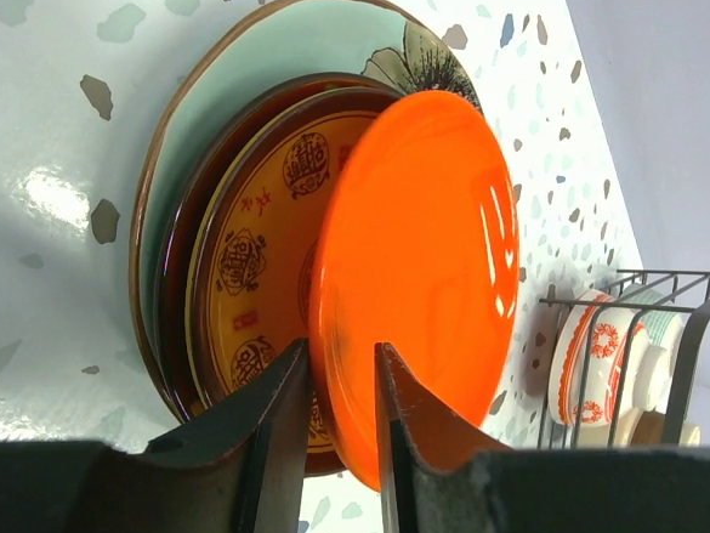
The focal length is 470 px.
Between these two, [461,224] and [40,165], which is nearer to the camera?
[40,165]

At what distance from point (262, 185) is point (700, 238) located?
1.708ft

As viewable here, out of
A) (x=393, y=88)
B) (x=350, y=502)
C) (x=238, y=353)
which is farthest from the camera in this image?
(x=350, y=502)

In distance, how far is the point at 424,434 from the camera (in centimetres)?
7.7

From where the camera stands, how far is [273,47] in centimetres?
15.8

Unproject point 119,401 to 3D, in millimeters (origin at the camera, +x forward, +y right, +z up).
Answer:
(164, -81, -47)

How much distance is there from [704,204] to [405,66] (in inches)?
15.80

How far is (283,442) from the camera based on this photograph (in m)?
0.10

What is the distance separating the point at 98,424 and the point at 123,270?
0.05 meters

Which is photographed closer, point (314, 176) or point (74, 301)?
point (74, 301)

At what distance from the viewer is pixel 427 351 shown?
0.21m

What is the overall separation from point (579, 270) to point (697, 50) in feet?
0.61

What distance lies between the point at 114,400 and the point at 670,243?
1.899 ft

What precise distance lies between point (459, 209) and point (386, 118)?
0.234 feet

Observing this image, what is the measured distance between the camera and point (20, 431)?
0.477 ft

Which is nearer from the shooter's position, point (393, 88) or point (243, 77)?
point (243, 77)

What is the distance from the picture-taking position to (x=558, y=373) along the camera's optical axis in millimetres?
341

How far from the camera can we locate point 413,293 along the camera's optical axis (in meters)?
0.20

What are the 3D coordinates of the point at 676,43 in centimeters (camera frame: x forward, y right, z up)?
(33.1, 23.1, 16.0)

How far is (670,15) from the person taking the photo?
317mm

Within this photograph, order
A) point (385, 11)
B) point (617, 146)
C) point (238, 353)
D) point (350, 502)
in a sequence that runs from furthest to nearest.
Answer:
point (617, 146) → point (350, 502) → point (385, 11) → point (238, 353)

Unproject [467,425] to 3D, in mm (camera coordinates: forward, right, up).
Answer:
(82, 20, -28)

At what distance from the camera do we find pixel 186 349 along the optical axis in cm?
14.3
